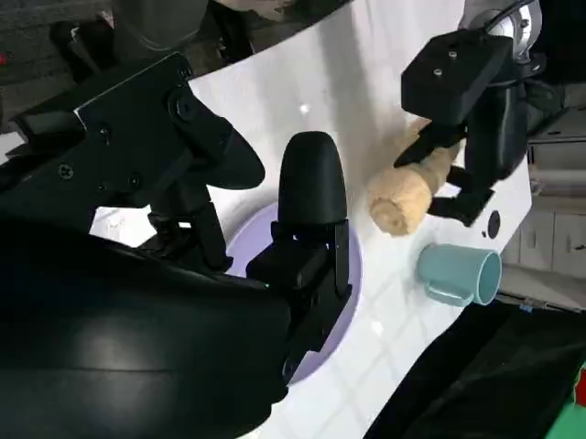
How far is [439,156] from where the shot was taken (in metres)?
0.377

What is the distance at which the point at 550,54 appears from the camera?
31.4 cm

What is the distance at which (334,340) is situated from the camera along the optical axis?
0.454m

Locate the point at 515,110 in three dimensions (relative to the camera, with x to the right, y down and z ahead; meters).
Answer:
(0.194, -0.099, 0.311)

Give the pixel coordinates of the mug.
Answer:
(458,272)

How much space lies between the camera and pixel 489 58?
26.0cm

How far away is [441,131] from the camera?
368 millimetres

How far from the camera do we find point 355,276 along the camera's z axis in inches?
18.38

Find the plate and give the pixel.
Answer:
(352, 270)

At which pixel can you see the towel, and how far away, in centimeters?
(407,192), 36.1 centimeters

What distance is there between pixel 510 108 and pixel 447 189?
0.321 metres

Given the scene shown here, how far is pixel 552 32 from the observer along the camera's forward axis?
30.7 centimetres

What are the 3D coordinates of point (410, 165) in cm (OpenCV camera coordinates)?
(12.2, -6.1, 37.3)

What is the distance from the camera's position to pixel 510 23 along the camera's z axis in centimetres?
29.2
